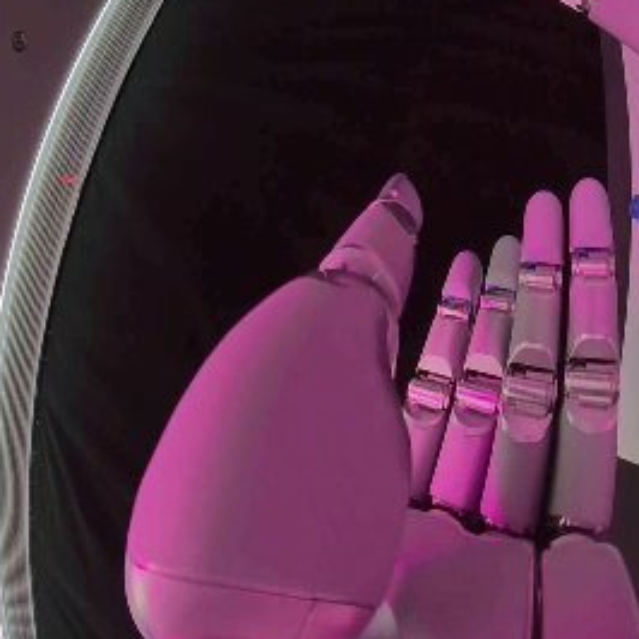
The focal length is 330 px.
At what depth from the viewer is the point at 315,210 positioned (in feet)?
2.303

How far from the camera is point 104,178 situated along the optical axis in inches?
44.59

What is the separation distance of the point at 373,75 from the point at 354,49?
0.321ft

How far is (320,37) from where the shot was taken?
29.94 inches

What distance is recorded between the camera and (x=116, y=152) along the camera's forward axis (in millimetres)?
1119

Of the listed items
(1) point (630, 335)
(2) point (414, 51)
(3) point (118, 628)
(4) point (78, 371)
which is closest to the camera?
(1) point (630, 335)

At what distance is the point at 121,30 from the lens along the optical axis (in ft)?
3.691

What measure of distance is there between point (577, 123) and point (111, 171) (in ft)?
4.895

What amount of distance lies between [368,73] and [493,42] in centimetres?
30.4

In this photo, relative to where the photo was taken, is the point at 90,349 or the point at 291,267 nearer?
the point at 291,267

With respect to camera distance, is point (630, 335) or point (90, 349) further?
point (90, 349)

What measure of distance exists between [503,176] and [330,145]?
0.380 m

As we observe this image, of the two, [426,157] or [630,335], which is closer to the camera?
[630,335]

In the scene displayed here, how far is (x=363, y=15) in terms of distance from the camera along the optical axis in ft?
2.347

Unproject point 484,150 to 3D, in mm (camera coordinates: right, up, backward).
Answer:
(326, 276, -570)

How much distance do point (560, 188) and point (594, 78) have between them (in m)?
0.261

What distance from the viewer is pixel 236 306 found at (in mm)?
759

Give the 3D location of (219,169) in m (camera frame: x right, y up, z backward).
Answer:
(-0.275, 0.322, -0.838)

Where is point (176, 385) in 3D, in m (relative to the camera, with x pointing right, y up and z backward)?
(-0.375, -0.137, -0.814)

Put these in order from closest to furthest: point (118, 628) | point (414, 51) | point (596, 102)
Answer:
point (596, 102), point (414, 51), point (118, 628)

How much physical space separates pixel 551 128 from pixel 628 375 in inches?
21.19

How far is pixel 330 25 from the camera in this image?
0.753m

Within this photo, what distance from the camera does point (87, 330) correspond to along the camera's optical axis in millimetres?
1043
